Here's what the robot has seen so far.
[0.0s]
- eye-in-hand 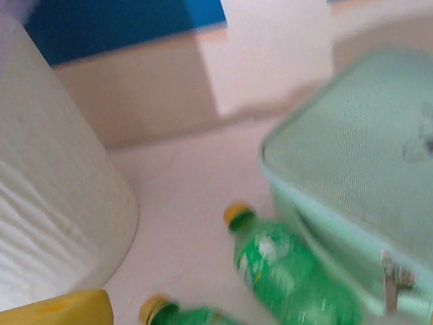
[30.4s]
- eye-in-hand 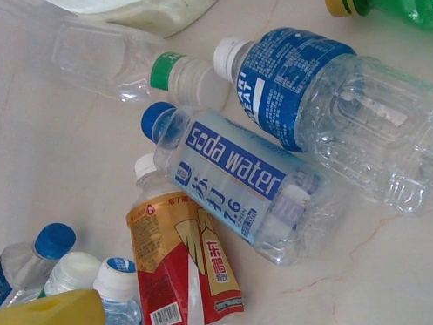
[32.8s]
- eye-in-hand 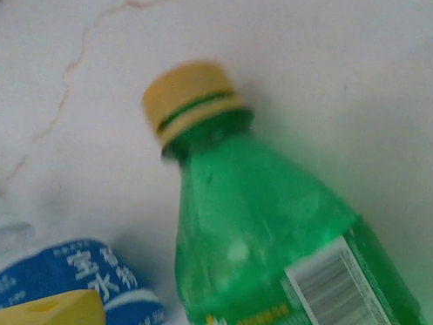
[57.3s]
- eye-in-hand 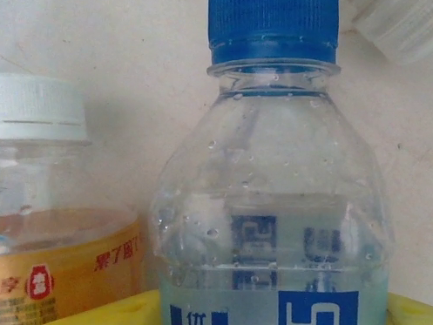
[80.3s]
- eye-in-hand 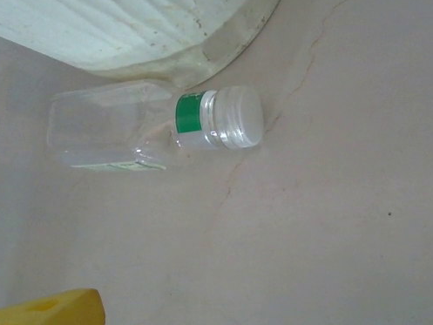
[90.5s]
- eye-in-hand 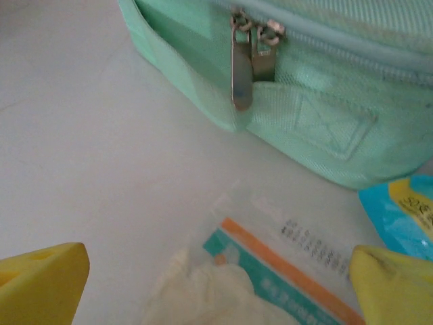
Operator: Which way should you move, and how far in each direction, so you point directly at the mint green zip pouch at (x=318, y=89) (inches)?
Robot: The sideways and vertical offset from the gripper's axis to the mint green zip pouch at (x=318, y=89) is 1.6 inches to the right and 2.0 inches up.
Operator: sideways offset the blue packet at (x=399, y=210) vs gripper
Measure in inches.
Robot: The left/right gap between the gripper fingers and the blue packet at (x=399, y=210) measures 3.4 inches to the right.
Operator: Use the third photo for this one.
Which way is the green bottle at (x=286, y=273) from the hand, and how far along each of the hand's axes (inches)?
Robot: In the tool frame, the green bottle at (x=286, y=273) is offset from the fingertips by 0.1 inches to the right, 0.8 inches up and 0.4 inches back.
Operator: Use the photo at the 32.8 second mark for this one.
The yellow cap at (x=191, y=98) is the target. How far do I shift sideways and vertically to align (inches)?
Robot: In the plane normal to the approach direction, the tool must move to align with the yellow cap at (x=191, y=98) by 0.9 inches to the left and 2.0 inches up.
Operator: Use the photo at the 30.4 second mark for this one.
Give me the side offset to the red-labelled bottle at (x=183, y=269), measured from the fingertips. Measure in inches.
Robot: The left/right displacement of the red-labelled bottle at (x=183, y=269) relative to the tool tip is 2.1 inches to the left.
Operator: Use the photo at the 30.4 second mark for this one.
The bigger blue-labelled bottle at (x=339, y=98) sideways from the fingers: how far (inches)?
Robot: The horizontal offset in the image from the tool tip to the bigger blue-labelled bottle at (x=339, y=98) is 1.3 inches to the right.
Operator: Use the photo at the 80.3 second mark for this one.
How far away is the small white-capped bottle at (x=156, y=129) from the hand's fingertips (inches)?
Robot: From the fingertips, the distance to the small white-capped bottle at (x=156, y=129) comes to 6.6 inches.
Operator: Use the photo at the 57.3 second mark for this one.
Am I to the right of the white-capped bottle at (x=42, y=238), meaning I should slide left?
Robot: yes
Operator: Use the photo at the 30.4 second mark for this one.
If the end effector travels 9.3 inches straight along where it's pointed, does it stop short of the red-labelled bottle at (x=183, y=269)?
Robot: no
